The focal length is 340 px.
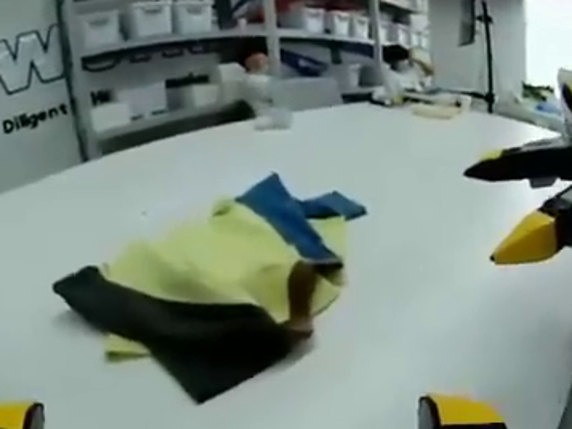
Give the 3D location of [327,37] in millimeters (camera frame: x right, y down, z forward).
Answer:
(439, -1660, 2884)

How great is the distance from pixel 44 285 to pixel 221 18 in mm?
3083

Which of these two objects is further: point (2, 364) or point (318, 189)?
point (318, 189)

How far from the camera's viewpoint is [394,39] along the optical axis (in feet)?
11.814

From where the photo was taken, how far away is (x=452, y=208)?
1.623ft

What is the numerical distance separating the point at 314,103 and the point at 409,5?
3489 millimetres

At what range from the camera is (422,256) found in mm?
374

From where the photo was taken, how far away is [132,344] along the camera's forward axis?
25.4cm

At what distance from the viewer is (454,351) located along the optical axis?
9.48 inches

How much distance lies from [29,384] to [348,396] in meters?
0.265

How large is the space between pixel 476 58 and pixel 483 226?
16.343ft

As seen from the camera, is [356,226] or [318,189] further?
[318,189]

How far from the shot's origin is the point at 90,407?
0.195 m

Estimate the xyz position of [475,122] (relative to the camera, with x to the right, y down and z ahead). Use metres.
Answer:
(0.836, -0.414, 1.289)

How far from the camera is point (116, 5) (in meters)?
2.092

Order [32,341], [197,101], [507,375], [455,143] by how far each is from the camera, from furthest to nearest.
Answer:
[197,101] → [455,143] → [32,341] → [507,375]

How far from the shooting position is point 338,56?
3674mm

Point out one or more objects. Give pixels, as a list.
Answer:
- crumpled garment (220,274)
